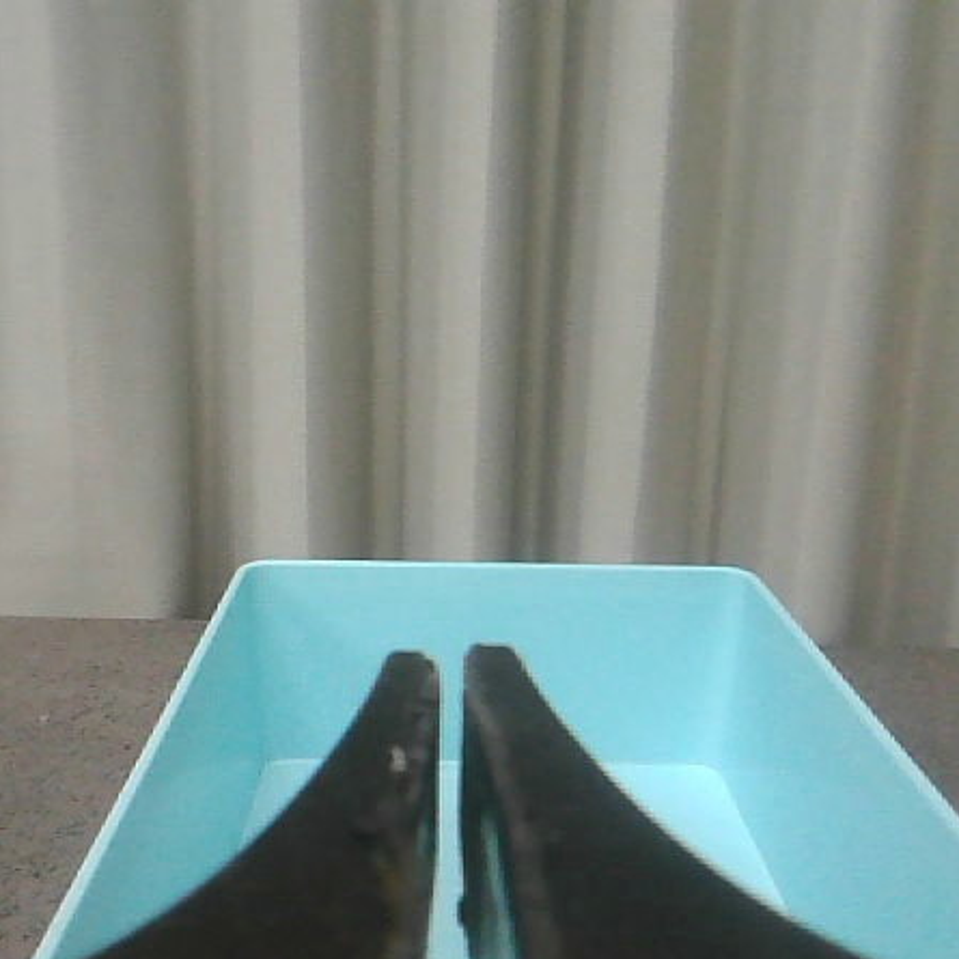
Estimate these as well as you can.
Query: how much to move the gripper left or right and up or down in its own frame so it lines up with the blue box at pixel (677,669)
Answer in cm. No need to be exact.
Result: right by 11cm, then down by 19cm
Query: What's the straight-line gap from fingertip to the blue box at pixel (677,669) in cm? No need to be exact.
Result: 41cm
